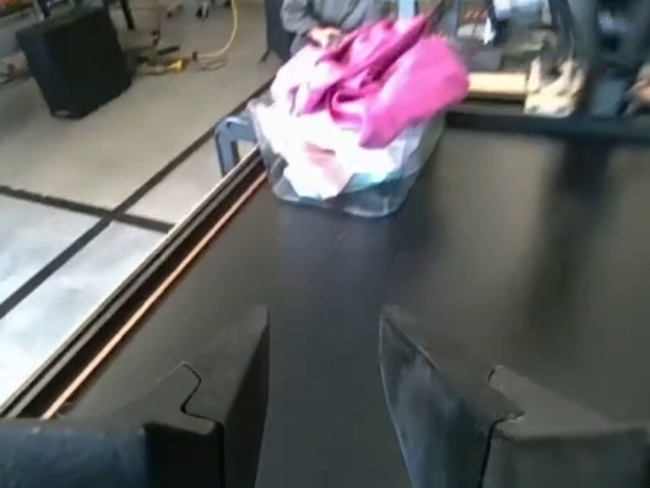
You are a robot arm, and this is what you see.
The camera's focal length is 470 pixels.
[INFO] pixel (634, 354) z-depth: 13.6 inches.
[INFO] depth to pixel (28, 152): 108.5 inches.
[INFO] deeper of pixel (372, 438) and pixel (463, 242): Pixel (463, 242).
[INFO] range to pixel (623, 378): 13.1 inches.
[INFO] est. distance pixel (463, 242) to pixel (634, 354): 6.3 inches.
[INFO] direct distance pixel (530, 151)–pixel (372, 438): 16.2 inches.
